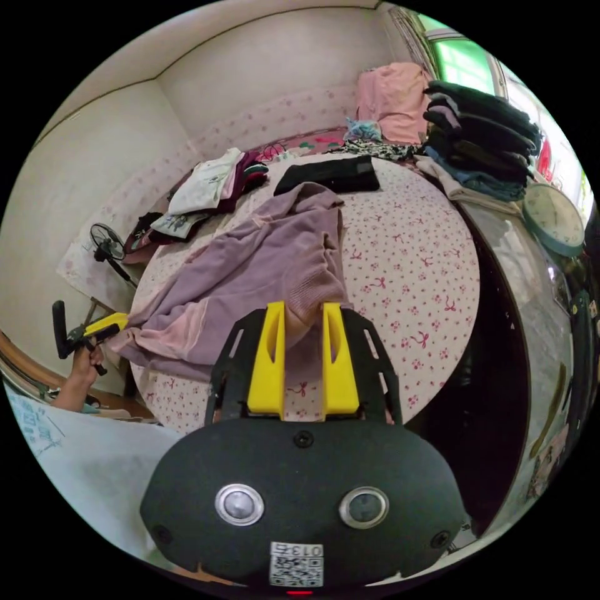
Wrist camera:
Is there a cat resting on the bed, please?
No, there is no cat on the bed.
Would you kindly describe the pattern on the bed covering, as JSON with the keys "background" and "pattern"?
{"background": "white", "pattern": "small pink and red printed motifs"}
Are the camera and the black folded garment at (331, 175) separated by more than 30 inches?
No
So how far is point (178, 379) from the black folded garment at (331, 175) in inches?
26.7 inches
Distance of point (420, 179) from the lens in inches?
16.8 inches
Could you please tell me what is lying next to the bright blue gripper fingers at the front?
The gripper fingers at the front are actually yellow, and a mauve garment lies next to them.
